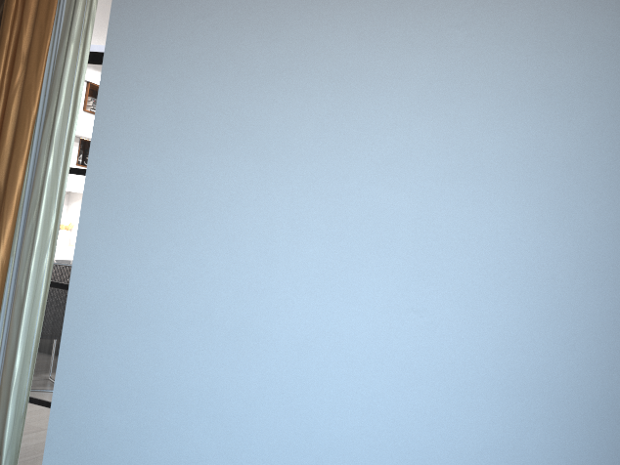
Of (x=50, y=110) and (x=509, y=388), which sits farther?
(x=50, y=110)

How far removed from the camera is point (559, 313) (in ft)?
9.39

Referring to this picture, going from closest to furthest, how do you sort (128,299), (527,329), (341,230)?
1. (527,329)
2. (341,230)
3. (128,299)

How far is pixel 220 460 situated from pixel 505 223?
1357 mm

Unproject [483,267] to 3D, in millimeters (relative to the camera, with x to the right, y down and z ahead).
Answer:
(582, 116, 2955)

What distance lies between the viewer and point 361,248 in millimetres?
3101

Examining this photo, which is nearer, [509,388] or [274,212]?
[509,388]

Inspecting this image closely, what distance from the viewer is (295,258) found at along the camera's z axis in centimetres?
318

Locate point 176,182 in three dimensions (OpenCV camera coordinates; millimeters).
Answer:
(-524, -198, 3374)

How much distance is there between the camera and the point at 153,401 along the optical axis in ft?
11.0

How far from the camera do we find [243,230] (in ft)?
10.7

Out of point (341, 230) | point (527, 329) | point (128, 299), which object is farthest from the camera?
point (128, 299)

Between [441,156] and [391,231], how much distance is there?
31 centimetres

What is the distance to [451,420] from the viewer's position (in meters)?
2.96

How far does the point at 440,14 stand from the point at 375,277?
955mm

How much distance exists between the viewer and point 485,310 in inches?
116

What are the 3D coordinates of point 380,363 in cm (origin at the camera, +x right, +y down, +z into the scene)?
(25, 46, 305)

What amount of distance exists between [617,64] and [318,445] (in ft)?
5.39

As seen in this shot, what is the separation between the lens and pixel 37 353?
3807 millimetres

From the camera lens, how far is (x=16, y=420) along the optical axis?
11.3ft

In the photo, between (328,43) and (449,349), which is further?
(328,43)

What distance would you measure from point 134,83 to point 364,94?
0.97 metres

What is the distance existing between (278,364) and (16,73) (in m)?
1.64
